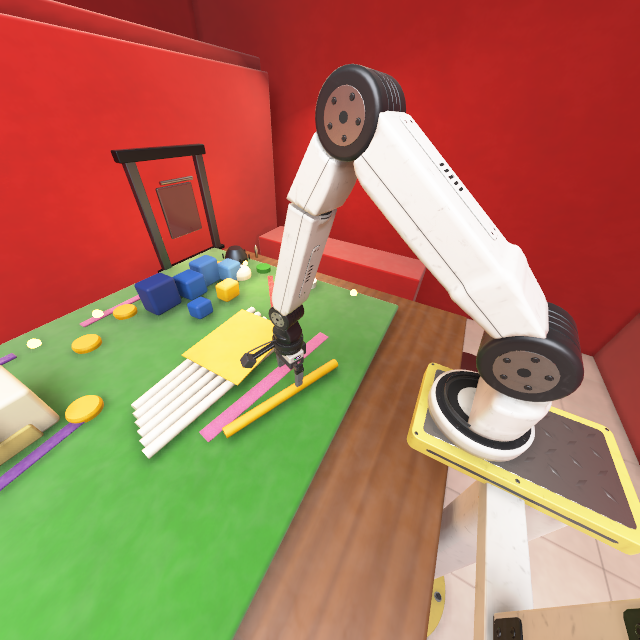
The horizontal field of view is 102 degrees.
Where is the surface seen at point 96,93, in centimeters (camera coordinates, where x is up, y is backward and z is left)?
(91.1, -102.8, 89.9)

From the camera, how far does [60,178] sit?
101.7 centimetres

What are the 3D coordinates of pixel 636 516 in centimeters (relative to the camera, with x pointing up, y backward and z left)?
(-22.6, -29.4, -36.4)

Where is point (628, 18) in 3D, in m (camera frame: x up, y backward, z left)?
(1.365, -1.157, -1.396)

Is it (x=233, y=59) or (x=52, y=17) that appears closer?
(x=52, y=17)

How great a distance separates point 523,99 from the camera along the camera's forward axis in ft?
4.694

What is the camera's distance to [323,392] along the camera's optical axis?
728 mm

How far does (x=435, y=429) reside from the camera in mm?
364

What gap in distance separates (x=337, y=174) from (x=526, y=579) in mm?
480

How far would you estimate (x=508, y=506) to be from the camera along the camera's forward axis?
31.5 centimetres

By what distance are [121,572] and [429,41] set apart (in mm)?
2487

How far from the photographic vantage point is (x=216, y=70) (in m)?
1.417

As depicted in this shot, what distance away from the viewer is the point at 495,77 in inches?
56.50

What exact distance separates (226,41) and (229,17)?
0.132 meters

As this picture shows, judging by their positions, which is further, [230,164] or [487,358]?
[230,164]

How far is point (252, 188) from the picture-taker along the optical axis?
6.386 feet

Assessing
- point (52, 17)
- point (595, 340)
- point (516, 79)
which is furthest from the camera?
point (595, 340)

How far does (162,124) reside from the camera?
1271 mm

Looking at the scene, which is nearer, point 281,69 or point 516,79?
point 516,79

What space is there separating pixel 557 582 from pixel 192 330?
167.9 centimetres

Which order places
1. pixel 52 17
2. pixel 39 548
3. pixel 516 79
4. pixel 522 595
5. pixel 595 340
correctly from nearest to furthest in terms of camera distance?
pixel 522 595
pixel 39 548
pixel 52 17
pixel 516 79
pixel 595 340

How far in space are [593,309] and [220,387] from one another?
247.5cm

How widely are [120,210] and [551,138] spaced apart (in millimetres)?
2352
